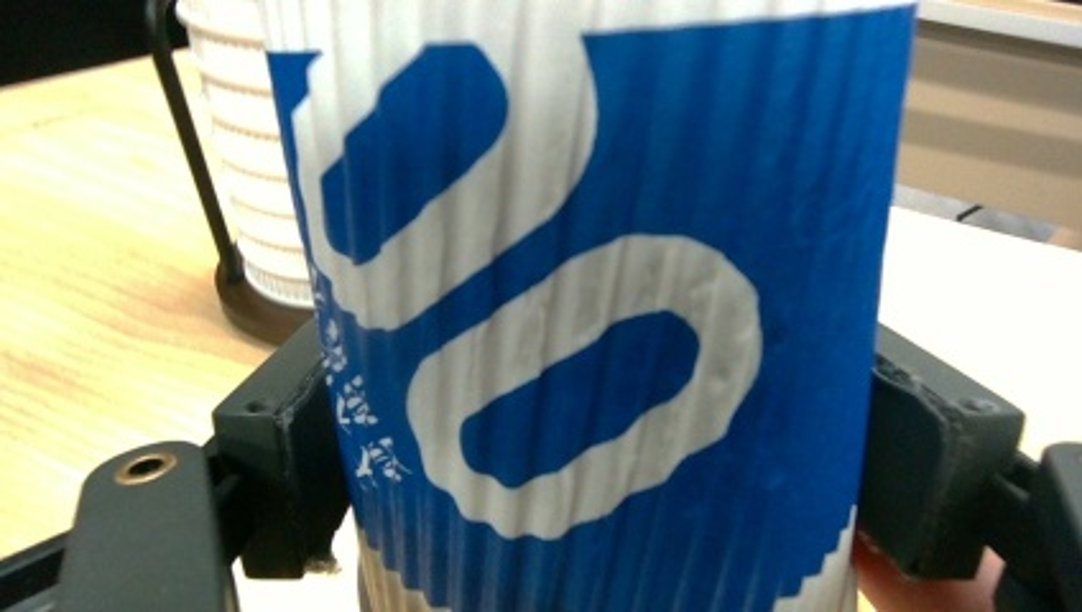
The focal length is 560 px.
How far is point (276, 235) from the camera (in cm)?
21.9
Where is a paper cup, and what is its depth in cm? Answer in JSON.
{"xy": [590, 172], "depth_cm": 4.2}
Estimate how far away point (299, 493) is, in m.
0.069
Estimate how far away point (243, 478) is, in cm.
6.8
